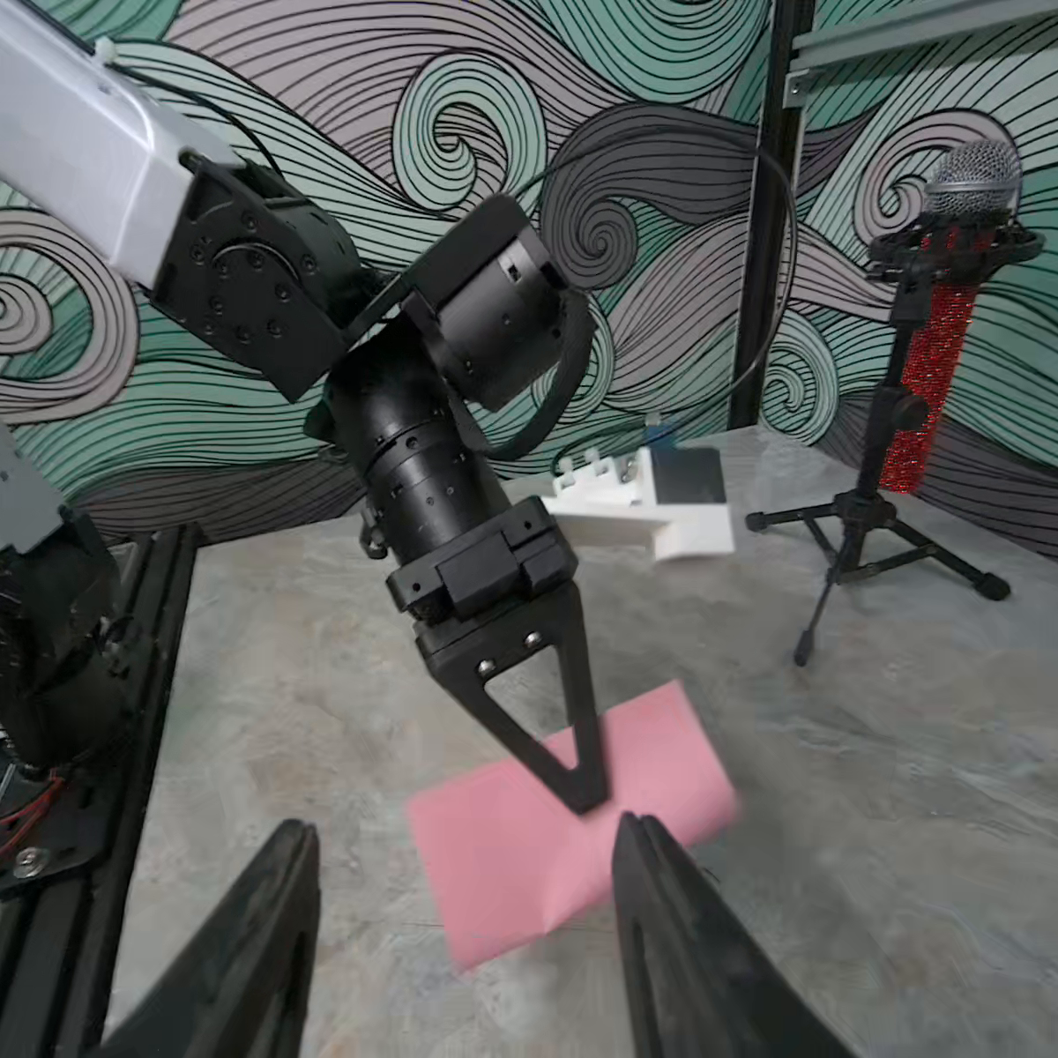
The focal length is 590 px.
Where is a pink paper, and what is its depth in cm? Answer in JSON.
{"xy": [511, 857], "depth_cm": 22.3}
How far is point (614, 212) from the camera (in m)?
0.70
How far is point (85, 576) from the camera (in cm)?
37.5
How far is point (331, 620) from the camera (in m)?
0.53
